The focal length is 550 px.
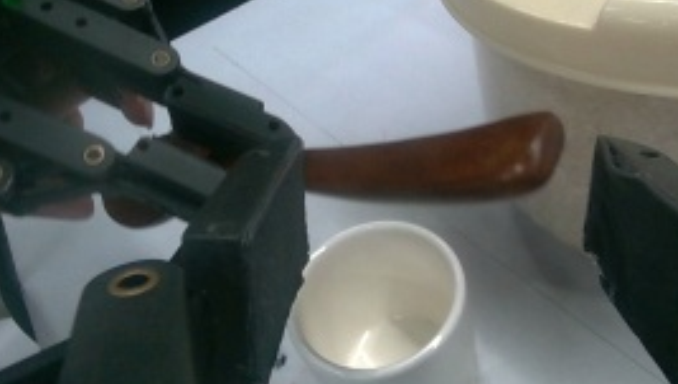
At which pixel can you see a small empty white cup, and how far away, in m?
(382, 344), 0.251 m

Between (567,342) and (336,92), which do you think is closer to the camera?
(567,342)

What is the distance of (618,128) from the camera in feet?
0.553

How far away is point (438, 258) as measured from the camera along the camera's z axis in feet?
0.674

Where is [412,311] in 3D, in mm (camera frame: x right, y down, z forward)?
(34, 53, 251)

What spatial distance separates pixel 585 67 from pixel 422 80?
0.815 ft

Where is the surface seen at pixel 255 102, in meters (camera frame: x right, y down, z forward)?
(-0.023, -0.025, 0.156)

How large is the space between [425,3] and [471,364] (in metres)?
0.337

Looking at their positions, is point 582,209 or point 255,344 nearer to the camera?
point 255,344

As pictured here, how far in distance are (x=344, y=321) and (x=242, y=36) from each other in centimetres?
33.4

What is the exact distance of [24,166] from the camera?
0.146m

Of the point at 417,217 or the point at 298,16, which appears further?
the point at 298,16

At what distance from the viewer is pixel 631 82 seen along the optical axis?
139mm

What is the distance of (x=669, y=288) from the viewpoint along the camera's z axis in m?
0.073

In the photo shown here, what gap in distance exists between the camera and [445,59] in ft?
1.305

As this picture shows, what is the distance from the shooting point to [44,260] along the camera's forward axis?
0.361 m

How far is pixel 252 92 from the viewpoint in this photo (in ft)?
1.416

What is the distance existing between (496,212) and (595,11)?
0.531ft
